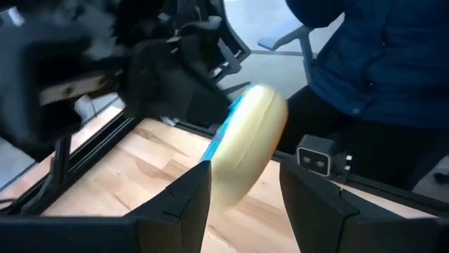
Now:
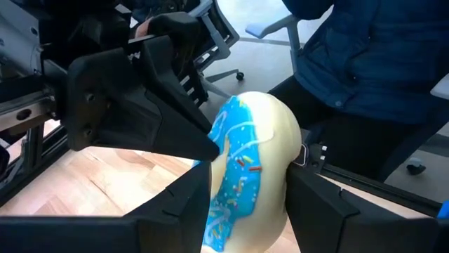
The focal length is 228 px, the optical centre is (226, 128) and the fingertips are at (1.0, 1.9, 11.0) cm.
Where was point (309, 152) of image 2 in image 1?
[333, 162]
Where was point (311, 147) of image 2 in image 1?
[335, 157]
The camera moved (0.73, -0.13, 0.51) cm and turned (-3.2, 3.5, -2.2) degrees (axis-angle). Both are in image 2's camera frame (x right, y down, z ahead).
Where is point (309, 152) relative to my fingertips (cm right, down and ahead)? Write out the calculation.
In image 1: (333, 162)
Lens distortion: small
With the camera's turn undone = (333, 162) rotated by (3.2, -3.5, 2.2) degrees = (315, 152)
Disparity in x = 315 - 309 = 6 px, too small to triangulate
Depth by eye: about 29.0 cm
Right of the camera: about 10.7 cm
Down from the camera: about 3.0 cm
Offset = (right, down, depth) - fingertips = (10.7, 3.0, 29.0) - (1.0, 1.9, 11.0) = (9.7, 1.1, 18.0) cm
Between the fingers? no
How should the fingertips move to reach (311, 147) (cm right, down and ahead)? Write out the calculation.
In image 1: (335, 157)
Lens distortion: small
With the camera's turn undone = (335, 157) rotated by (3.2, -3.5, 2.2) degrees = (317, 147)
Disparity in x = 317 - 311 = 6 px, too small to triangulate
Depth by eye: about 28.6 cm
Right of the camera = (x - centre x) * depth / focal length = (311 - 226) * 28.6 / 228 = 10.7 cm
Down from the camera = (y - centre y) * depth / focal length = (147 - 128) * 28.6 / 228 = 2.4 cm
Offset = (right, down, depth) - fingertips = (10.7, 2.4, 28.6) - (1.0, 1.9, 11.0) = (9.7, 0.5, 17.6) cm
Between the fingers? no
